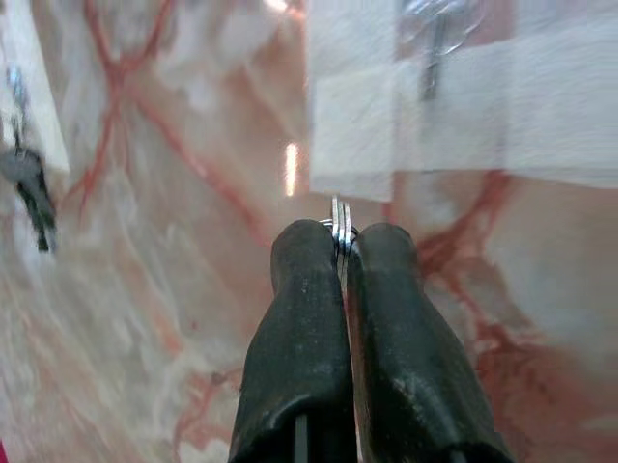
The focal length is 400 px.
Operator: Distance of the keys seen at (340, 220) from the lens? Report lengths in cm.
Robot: 11.0 cm
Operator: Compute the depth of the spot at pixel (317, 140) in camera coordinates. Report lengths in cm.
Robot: 14.8 cm
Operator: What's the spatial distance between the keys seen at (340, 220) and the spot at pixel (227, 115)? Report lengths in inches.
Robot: 3.5 in
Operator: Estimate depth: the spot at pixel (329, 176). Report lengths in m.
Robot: 0.149 m
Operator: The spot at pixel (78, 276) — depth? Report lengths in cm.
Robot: 30.7 cm
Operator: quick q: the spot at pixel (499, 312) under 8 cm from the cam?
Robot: Nope
